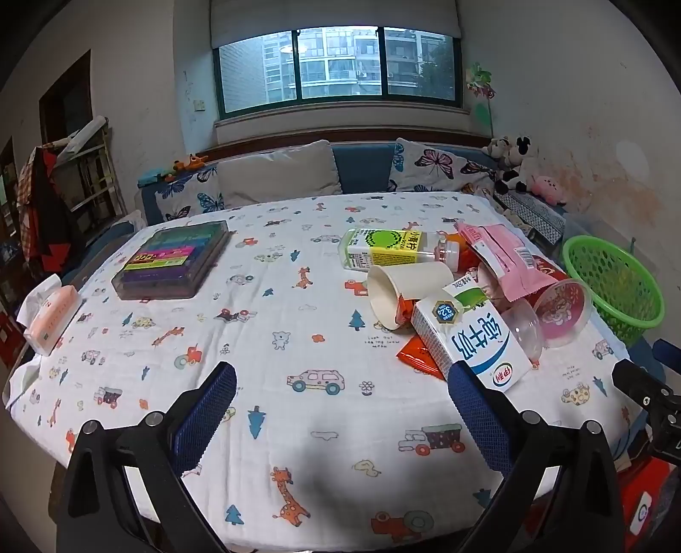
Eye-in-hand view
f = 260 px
Input: Give me the range from the camera to the paper cup at (405, 290). Roughly is fine.
Output: 249 mm
Input: Estimate the distance that separates the surface at (146, 268) and the white milk carton at (469, 341). Roughly is fine.
Output: 471 mm
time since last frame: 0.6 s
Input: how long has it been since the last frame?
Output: 0.6 seconds
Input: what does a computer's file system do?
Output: it organizes how files are stored and found on a drive.
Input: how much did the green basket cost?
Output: can't tell from a photo
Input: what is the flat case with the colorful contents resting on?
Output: it's resting on the table covered with a printed white cloth.
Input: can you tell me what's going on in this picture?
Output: a robot gripper is reaching over a cloth-covered table with a pile of packaging and cups on the right, in a room with a couch and a window behind it.
